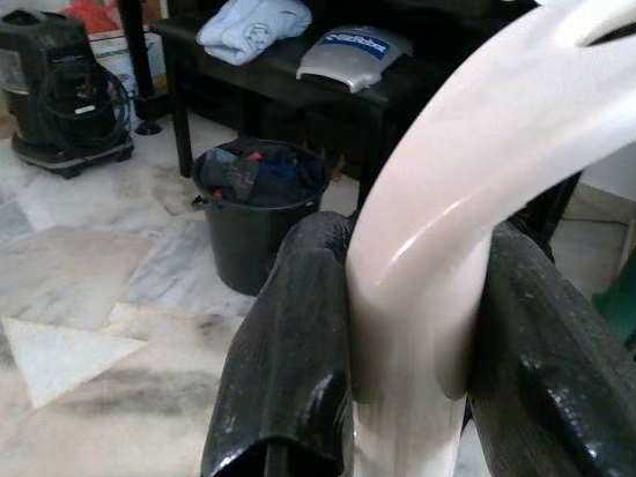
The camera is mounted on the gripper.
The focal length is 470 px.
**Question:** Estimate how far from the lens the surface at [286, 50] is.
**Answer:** It's about 1021 millimeters away.

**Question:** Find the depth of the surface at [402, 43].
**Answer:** I'd say 973 millimeters.

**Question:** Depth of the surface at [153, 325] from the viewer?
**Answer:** Depth: 1007 millimeters.

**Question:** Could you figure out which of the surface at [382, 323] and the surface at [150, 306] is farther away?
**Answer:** Probably the surface at [150, 306].

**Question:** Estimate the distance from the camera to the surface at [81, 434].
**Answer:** About 833 millimeters.

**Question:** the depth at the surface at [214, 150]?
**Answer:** Maybe 1034 millimeters.

